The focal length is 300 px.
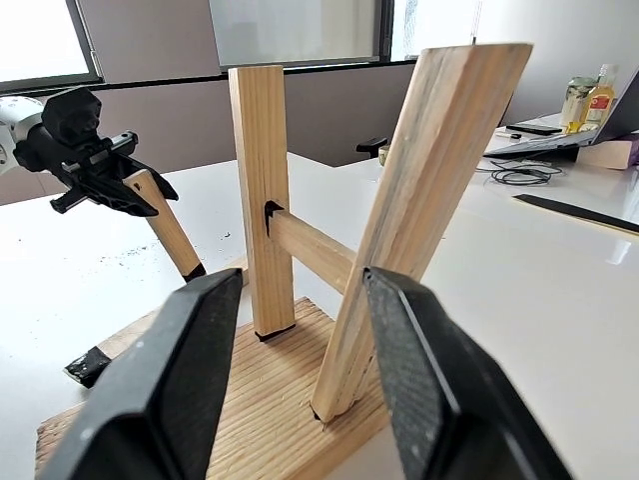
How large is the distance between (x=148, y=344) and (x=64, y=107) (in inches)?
10.96

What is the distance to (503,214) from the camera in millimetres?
502

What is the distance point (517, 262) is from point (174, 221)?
1.339ft

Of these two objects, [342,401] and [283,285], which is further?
[283,285]

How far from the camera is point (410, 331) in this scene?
67 millimetres

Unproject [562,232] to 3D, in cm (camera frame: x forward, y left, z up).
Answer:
(44.2, -36.5, 3.6)

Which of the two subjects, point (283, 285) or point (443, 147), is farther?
point (283, 285)

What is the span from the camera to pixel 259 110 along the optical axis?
21.4 centimetres

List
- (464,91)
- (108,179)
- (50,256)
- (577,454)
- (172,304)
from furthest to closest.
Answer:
(50,256)
(108,179)
(577,454)
(464,91)
(172,304)

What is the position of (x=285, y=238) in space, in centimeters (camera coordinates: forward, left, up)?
(22.1, 2.0, 1.4)

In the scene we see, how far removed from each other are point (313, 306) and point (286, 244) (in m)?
0.100

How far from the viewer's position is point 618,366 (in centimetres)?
24.7

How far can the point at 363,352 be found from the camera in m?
0.169

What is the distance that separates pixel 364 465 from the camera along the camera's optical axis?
198 mm

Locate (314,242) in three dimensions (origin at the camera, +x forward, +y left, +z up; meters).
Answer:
(0.193, -0.001, 0.009)

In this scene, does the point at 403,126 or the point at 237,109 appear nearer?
the point at 403,126

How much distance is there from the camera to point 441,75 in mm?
94

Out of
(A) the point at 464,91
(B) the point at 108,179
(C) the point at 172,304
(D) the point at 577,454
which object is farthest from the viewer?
(B) the point at 108,179

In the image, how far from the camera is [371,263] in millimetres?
137

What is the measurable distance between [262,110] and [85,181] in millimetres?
184

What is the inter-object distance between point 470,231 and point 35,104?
21.57 inches

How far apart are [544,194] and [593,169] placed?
0.751 feet

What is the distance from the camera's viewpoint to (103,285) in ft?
1.284
